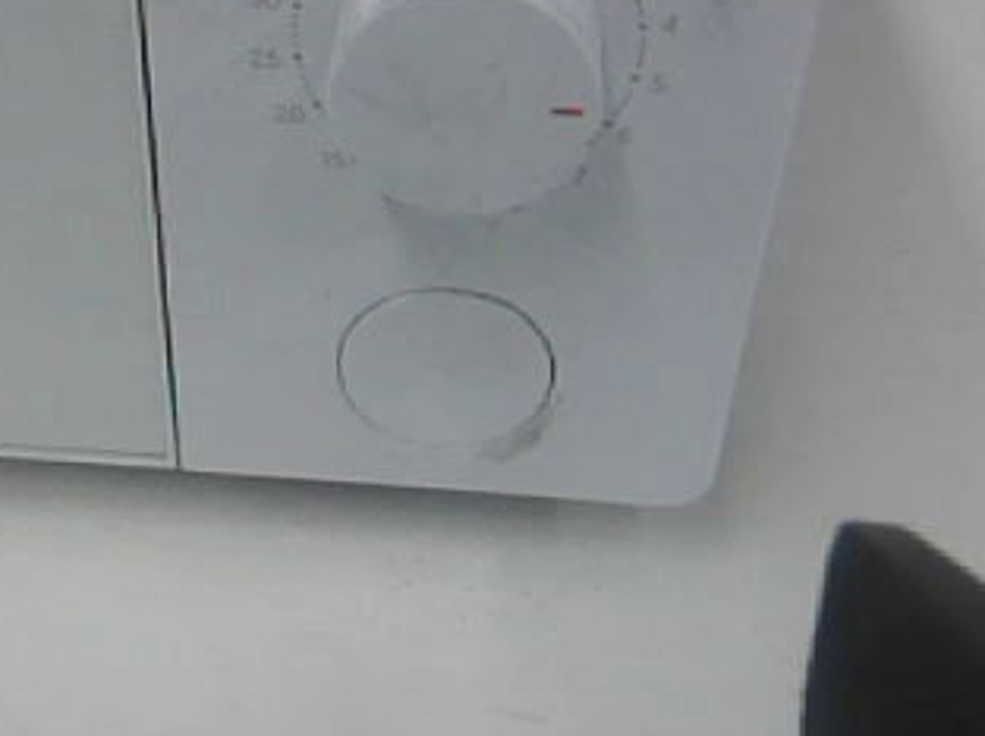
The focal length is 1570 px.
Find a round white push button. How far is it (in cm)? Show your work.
Location: (445, 372)
Edge pixels: (342, 354), (550, 385)
Size in the image = sqrt((550 - 342)^2 + (385 - 354)^2) = 210 px
True size ≈ 3.5 cm
Depth = focal length * true size / size in the image = 1570 * 3.5 / 210 = 26.2 cm
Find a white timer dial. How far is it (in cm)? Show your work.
Location: (457, 70)
Edge pixels: (328, 69), (602, 69)
Size in the image = 602 - 328 = 274 px
True size ≈ 3.6 cm
Depth = focal length * true size / size in the image = 1570 * 3.6 / 274 = 20.6 cm
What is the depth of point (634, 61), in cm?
22.0
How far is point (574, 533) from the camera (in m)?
0.291
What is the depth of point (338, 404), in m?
0.265
